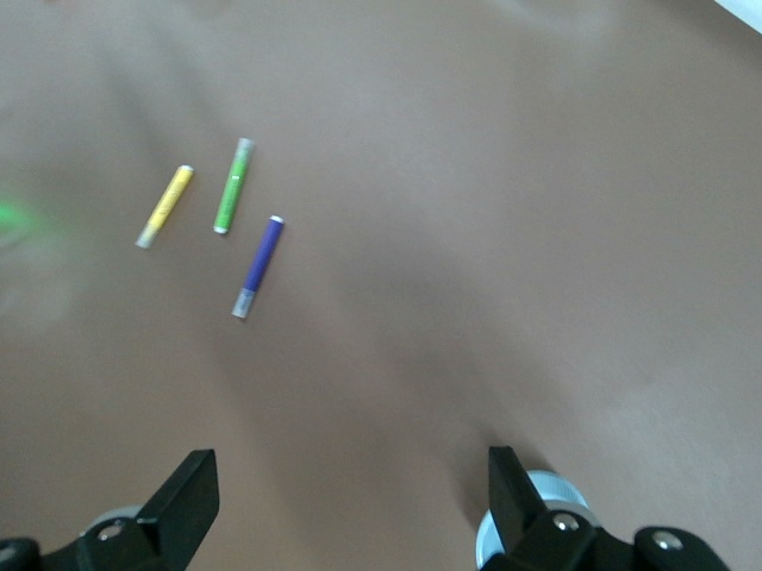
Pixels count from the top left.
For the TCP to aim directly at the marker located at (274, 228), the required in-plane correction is 12 centimetres left and 8 centimetres up.
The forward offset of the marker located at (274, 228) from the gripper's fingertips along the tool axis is 41 centimetres.
